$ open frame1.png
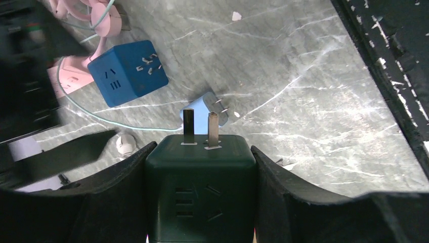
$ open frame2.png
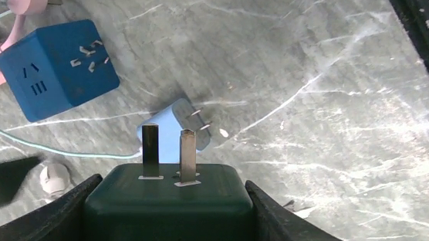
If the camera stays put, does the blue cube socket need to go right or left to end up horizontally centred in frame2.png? right
